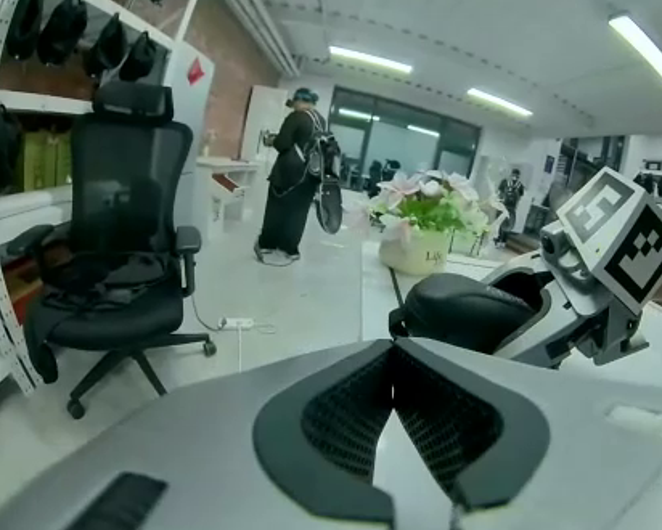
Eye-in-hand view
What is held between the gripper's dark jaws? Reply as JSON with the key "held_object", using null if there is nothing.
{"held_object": null}

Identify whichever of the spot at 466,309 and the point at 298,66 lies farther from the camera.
point at 298,66

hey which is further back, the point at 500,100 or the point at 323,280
point at 500,100

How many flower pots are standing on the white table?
There is one flower pot on the table.

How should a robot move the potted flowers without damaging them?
Grip the pot gently around its sides and keep it upright, without squeezing the petals or leaves.

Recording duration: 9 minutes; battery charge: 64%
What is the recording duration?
9 minutes

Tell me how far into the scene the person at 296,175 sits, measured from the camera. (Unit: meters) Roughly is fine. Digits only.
1.9

